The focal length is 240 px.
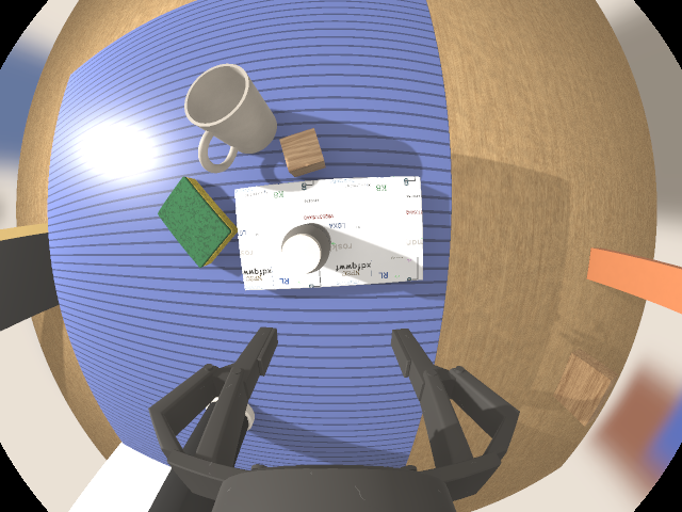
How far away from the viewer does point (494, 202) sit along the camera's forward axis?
3.769ft

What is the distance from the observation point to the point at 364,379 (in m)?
0.332

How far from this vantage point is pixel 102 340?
0.322m

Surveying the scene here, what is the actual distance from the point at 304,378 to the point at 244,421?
0.137m

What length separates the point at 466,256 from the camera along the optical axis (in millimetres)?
1197

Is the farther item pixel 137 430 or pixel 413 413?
pixel 137 430

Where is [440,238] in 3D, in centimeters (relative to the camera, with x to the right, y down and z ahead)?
(13.1, -2.3, 29.9)

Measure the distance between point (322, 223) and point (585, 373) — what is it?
2534mm

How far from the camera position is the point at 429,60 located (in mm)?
255

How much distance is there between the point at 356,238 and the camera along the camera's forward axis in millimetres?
266

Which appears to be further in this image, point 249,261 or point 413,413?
point 413,413

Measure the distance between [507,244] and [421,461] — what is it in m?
1.911

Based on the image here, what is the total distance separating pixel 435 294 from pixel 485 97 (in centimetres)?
143.3

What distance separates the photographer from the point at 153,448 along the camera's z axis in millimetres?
384

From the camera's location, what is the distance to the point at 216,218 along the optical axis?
260 mm

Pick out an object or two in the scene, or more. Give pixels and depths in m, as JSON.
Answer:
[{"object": "bottle", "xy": [306, 248], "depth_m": 0.180}, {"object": "mug", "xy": [240, 124], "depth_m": 0.189}, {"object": "cube", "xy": [303, 153], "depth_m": 0.241}, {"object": "sponge", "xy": [196, 222], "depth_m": 0.260}, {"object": "box", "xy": [353, 221], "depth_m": 0.263}]

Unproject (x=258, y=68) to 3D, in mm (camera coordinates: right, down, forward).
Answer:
(-116, -262, 254)

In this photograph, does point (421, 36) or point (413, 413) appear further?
point (413, 413)
